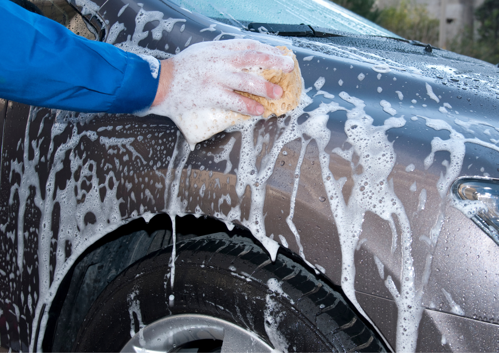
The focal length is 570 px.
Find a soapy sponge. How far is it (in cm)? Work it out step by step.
Location: (286, 85)
Opposite edges: (266, 117), (296, 55)
Span in the image = √((296 - 266)² + (117 - 55)²) = 69 px
True span ≈ 10.7 cm
Distance = focal length · true span / span in the image = 570 · 10.7 / 69 = 88.4 cm
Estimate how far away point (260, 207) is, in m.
0.86
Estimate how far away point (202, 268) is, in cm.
93.0
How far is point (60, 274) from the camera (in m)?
1.04
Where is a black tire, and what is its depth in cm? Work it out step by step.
Location: (228, 297)
Opposite edges: (105, 290), (375, 335)
Span in the image = √((375 - 105)² + (335 - 290)²) = 274 px
True span ≈ 43.4 cm
Distance = focal length · true span / span in the image = 570 · 43.4 / 274 = 90.3 cm
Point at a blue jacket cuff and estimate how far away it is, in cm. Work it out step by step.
Location: (137, 85)
Opposite edges: (124, 112), (151, 56)
Span in the image = √((151 - 124)² + (112 - 56)²) = 62 px
True span ≈ 10.3 cm
Distance = focal length · true span / span in the image = 570 · 10.3 / 62 = 94.7 cm
